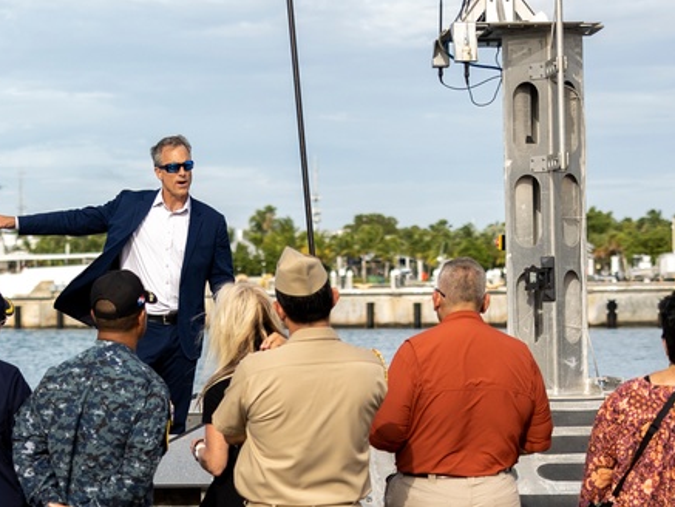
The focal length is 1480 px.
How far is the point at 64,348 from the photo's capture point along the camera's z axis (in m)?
75.1

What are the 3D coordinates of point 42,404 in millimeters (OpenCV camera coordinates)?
(-894, 456, 4420)

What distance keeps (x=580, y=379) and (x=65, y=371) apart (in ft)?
31.3

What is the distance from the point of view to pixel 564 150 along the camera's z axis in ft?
44.2

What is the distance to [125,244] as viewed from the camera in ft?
20.0

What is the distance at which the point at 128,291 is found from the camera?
4.47 meters

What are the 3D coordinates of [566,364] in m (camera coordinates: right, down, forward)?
(2.01, 0.99, 13.41)

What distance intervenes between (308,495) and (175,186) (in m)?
2.05

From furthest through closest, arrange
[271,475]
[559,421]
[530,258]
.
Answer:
[530,258] → [559,421] → [271,475]

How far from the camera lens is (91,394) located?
4.39 metres

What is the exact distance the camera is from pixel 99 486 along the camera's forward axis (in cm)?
439

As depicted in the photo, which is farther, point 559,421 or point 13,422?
point 559,421

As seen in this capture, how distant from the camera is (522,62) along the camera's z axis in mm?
13850

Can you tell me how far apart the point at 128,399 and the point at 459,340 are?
43.4 inches

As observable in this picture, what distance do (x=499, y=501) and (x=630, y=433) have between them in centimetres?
47

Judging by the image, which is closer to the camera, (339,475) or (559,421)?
(339,475)

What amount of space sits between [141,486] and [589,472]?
1.45 metres

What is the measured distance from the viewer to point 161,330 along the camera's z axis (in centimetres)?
614

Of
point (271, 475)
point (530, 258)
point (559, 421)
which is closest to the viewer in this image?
point (271, 475)

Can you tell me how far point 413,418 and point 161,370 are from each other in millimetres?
1733

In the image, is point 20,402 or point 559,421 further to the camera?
point 559,421

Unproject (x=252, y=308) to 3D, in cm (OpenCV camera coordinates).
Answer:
(-27, 17, 463)

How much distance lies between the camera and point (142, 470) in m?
4.40
